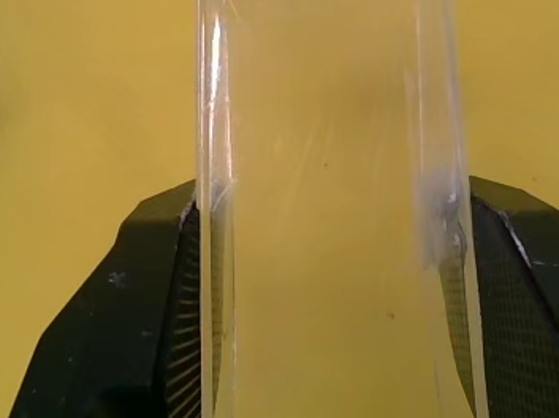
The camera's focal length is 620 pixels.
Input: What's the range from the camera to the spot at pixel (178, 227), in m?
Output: It's roughly 0.077m from the lens.
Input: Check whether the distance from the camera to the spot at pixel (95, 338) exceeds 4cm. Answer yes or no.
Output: Yes.
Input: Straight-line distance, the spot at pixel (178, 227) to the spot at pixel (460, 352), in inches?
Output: approx 1.7in
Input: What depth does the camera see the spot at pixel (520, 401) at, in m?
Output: That's 0.072m.
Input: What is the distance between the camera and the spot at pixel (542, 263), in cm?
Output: About 6.9cm from the camera.
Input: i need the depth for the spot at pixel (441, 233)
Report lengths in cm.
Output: It's roughly 8.4cm from the lens.
